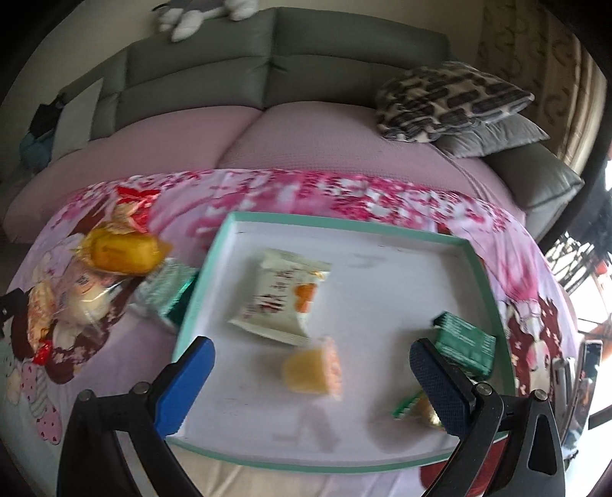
(1) what is distance of the white packet at 283,298 to the camera
Report lengths in cm. Round it.
Solution: 19 centimetres
(2) What's the distance from my viewpoint to the grey sofa at 268,69? Report lengths in cm. Round it.
Solution: 67 centimetres
(3) Camera-wise, the dark green box at 467,344 or the teal-rimmed white tray at 383,229, which is closer?
Solution: The dark green box
(4) Okay, the surface at 414,377 versus the jelly cup at 314,367: which one's closer to the camera?
Solution: The jelly cup at 314,367
(5) Need depth of the surface at 233,146 from the camera. Report lengths in cm. Round it.
Solution: 47 centimetres
(6) Is the surface at 144,387 or the surface at 437,299 the nearer one?
Solution: The surface at 144,387
(7) Which object, the surface at 354,348 or the surface at 427,239, has more distance to the camera?
Solution: The surface at 427,239
(8) Report the point-to-point distance between the jelly cup at 314,367 and the dark green box at 467,344. Report lengths in cm. Round it.
Solution: 14 centimetres
